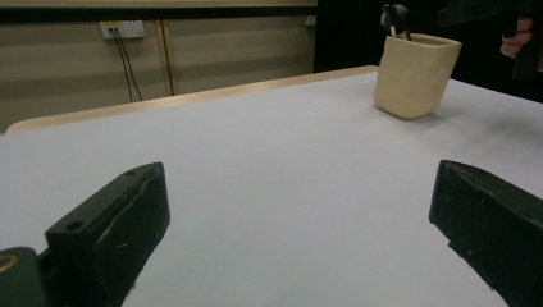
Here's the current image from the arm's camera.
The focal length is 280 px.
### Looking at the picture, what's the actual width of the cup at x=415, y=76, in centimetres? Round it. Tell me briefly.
The cup at x=415, y=76 measures 10 cm across.

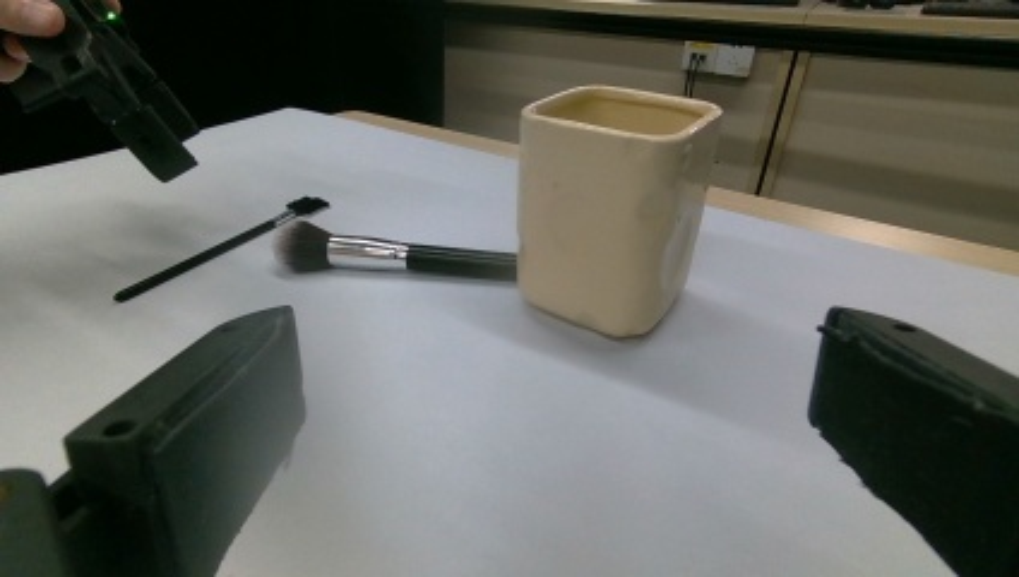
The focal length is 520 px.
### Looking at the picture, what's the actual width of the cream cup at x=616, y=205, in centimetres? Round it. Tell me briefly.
The cream cup at x=616, y=205 measures 9 cm across.

